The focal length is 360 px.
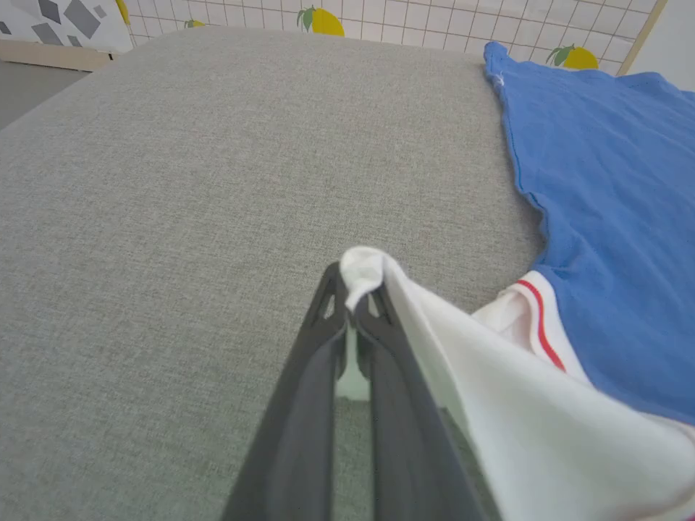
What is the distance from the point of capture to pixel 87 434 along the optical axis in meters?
0.137

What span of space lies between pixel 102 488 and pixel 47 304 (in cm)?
9.3

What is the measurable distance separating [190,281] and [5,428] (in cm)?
9.3

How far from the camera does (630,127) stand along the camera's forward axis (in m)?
0.262

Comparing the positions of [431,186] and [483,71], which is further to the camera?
[483,71]

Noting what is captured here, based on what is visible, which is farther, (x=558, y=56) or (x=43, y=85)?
(x=43, y=85)

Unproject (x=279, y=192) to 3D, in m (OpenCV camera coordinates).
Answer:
(-0.041, -0.042, 0.211)

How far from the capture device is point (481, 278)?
18.0cm

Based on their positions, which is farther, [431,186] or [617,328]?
[431,186]

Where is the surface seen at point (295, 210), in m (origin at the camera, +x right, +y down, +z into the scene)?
(-0.030, -0.030, 0.202)

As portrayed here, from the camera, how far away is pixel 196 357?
0.508 ft

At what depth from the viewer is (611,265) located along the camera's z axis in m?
0.173

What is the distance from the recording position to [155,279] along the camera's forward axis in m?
0.174

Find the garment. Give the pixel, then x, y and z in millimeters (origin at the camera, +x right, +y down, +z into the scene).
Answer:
[635, 217], at (164, -24, 199)

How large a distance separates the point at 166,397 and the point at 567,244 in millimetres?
194

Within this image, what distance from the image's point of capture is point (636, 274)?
169mm

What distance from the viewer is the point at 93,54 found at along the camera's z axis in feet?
3.323

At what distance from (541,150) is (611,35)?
77.7cm
